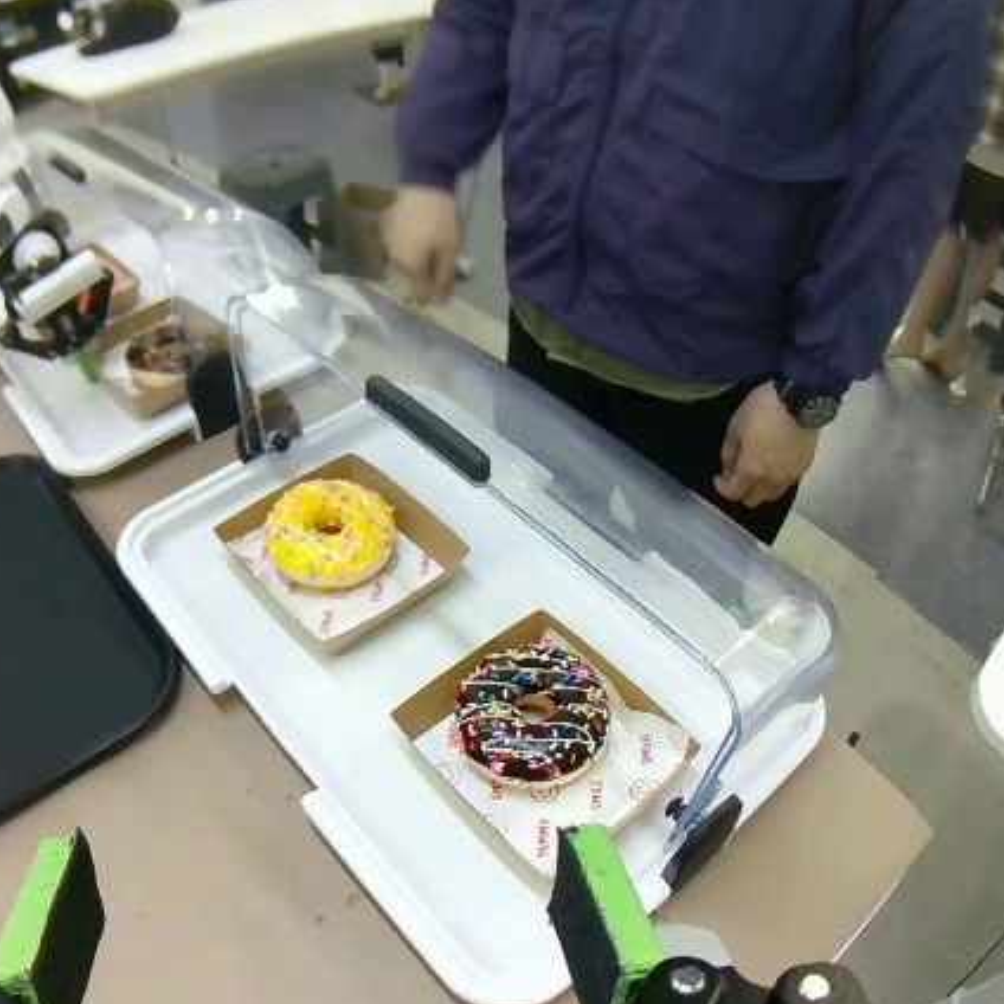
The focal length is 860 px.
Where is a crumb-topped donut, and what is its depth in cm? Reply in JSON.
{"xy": [533, 704], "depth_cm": 49.6}
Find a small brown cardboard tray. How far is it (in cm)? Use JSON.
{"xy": [429, 555], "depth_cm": 61.7}
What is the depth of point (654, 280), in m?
0.66
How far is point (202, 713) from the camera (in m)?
0.55
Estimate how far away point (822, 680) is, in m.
0.41
